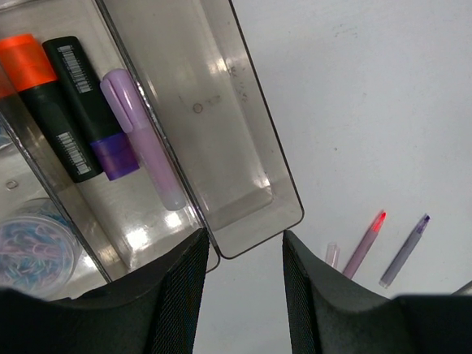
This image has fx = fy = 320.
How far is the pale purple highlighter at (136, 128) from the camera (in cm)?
24.5
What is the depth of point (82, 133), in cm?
23.8
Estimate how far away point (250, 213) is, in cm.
31.7
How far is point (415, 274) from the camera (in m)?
0.42
